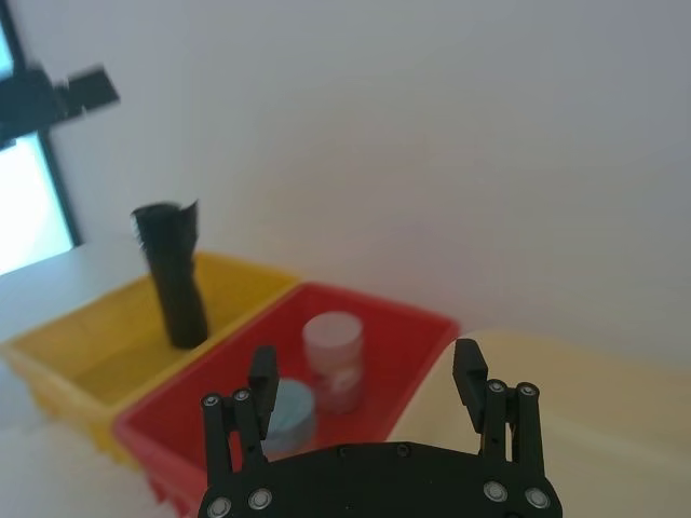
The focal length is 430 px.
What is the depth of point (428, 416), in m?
0.321
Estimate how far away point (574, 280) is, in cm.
38.8
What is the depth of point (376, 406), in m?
0.387
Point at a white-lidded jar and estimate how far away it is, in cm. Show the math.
Pixel: (332, 335)
Edges: (332, 312), (332, 411)
Apparent span = 411 − 312 = 99 px
True span ≈ 8.7 cm
Distance from the camera = focal length × true span / apparent span = 430 × 8.7 / 99 = 37.8 cm
